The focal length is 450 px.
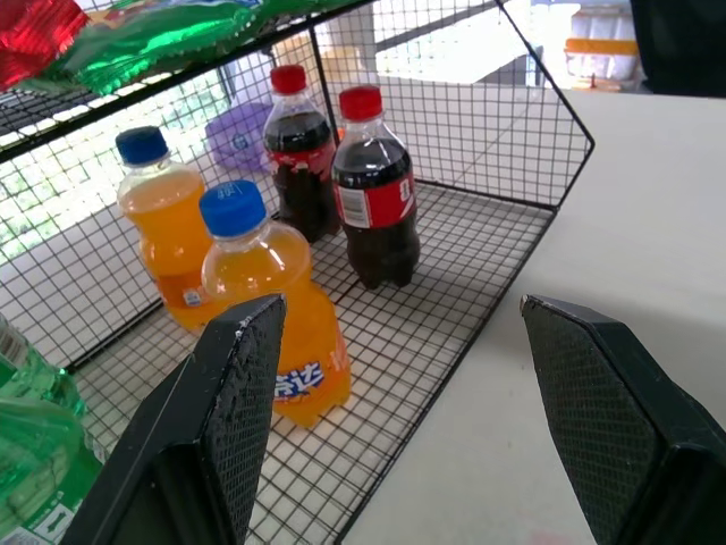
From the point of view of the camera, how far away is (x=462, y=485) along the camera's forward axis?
242 mm

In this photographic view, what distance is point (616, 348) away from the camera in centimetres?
7.3

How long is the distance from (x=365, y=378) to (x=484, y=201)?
9.07 inches

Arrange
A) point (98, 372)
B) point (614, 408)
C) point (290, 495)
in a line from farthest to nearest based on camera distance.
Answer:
point (98, 372)
point (290, 495)
point (614, 408)

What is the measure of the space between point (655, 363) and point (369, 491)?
0.684ft

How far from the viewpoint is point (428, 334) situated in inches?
12.83

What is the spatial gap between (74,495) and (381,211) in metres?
0.229

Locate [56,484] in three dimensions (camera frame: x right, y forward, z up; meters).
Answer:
(-0.114, 0.164, -0.078)

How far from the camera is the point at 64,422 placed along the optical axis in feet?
0.583

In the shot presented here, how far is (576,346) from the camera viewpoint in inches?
3.17

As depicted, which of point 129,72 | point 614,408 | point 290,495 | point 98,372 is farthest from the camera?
point 98,372

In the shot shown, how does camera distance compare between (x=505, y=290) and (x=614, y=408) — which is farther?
(x=505, y=290)

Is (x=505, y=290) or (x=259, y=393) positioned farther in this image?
(x=505, y=290)

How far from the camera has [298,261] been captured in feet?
0.721

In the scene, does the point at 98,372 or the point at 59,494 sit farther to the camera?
the point at 98,372

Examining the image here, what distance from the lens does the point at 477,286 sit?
1.161 ft

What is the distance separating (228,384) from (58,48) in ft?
0.390

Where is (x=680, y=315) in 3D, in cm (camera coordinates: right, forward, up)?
(22.0, 30.8, -2.9)

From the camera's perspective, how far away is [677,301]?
0.317 metres

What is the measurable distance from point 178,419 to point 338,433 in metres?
0.230

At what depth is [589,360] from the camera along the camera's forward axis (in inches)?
2.98

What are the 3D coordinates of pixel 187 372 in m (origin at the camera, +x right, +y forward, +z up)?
(-0.027, 0.068, -0.015)

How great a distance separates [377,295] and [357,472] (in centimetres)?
14.6
